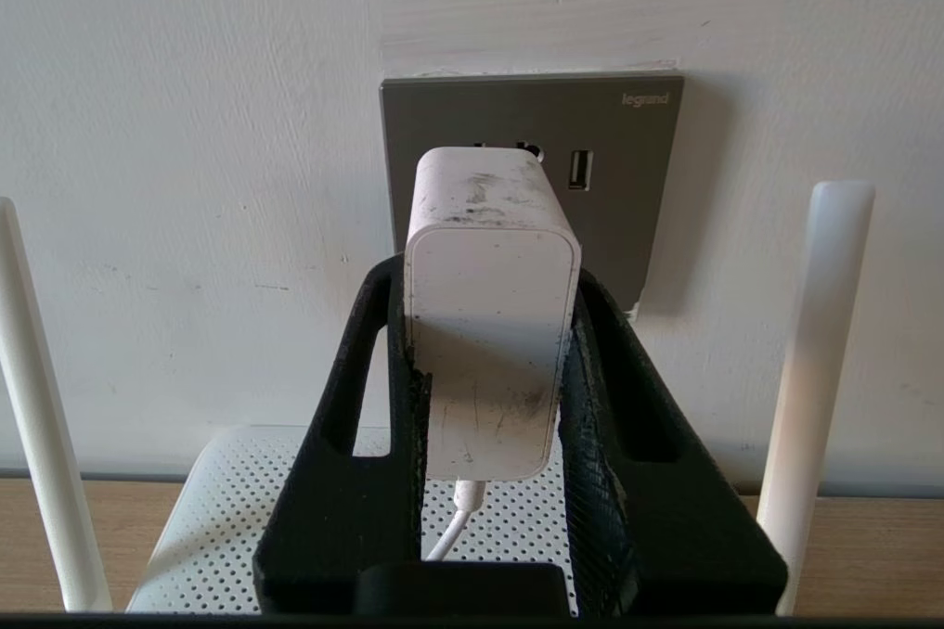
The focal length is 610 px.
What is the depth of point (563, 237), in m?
0.101
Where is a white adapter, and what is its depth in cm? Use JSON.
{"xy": [489, 331], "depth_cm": 10.9}
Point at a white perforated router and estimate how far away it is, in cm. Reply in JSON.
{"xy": [225, 519], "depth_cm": 24.0}
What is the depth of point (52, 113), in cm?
19.6
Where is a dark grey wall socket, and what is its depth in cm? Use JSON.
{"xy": [634, 202], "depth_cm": 19.5}
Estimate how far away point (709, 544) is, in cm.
6.8
